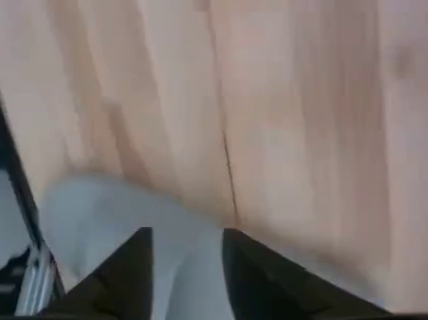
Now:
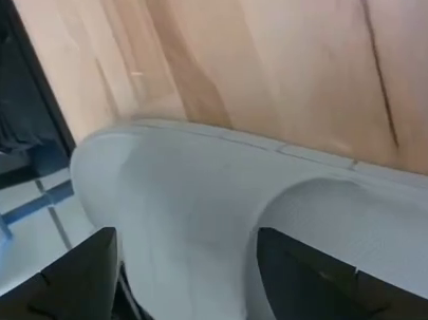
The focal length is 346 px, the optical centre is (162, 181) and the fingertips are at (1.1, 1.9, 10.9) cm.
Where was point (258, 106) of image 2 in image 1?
[168, 177]
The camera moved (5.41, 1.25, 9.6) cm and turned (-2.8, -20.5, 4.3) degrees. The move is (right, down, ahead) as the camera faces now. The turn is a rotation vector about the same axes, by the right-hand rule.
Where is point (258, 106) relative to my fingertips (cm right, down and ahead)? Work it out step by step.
In image 1: (168, 177)
Lens distortion: small
Without the rotation = (168, 177) rotated by (2.8, 20.5, -4.3) degrees = (297, 154)
Disparity in y = 154 − 106 = 48 px
Pixels from centre = 154 − 181 = -27 px
Depth = (focal length × move down − pixels from centre × move ahead) / disparity = (346 × 1.25 − (-27) × 9.6) / 48 = (432.5 − (-259.2)) / 48 = 691.7 / 48 = 14.4 cm
Right of the camera = (x − centre x) × depth / focal length = (258 − 162) × 14.4 / 346 = 4.0 cm
Down from the camera = (y − centre y) × depth / focal length = (106 − 181) × 14.4 / 346 = -3.1 cm
Offset = (right, down, depth) − fingertips = (4.0, -3.1, 14.4) − (1.1, 1.9, 10.9) = (2.9, -5.0, 3.5) cm
Would the fingertips close on that exact spot? no
